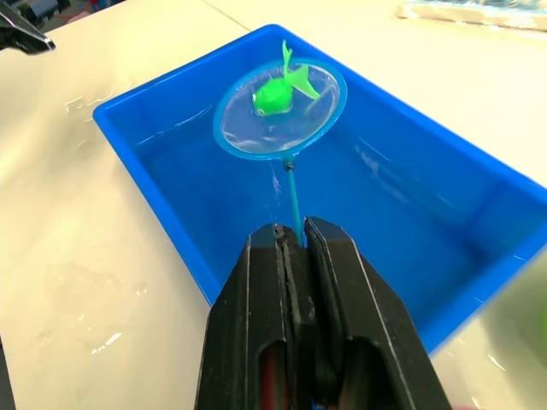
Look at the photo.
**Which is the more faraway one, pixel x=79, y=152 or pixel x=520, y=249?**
pixel x=79, y=152

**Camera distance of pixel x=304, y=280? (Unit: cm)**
6.6

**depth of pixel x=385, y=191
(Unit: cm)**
26.1

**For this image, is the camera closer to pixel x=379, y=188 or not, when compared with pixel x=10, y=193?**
yes

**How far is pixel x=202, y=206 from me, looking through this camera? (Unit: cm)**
28.5

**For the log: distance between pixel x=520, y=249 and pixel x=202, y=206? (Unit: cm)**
22.1

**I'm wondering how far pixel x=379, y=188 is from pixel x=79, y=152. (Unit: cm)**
31.1

